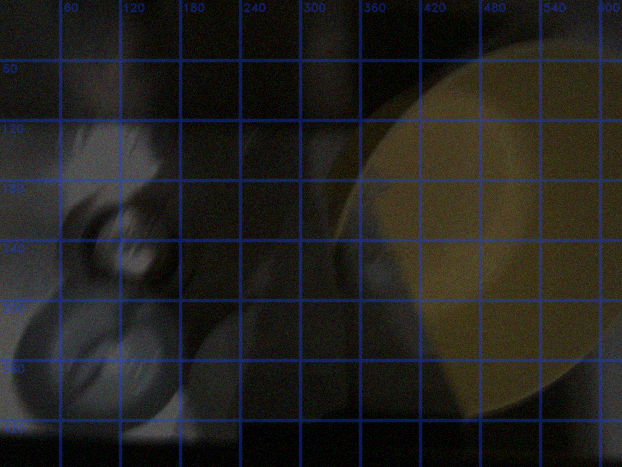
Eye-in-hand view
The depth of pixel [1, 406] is 31 cm.
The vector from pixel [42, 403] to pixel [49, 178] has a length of 18 cm.
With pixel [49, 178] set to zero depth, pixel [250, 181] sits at 6 cm.
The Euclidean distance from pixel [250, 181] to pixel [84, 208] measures 15 cm.
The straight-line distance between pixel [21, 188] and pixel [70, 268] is 8 cm.
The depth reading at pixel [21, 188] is 33 cm.
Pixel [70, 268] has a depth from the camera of 34 cm.
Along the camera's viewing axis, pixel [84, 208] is 35 cm out.
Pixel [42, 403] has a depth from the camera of 32 cm.
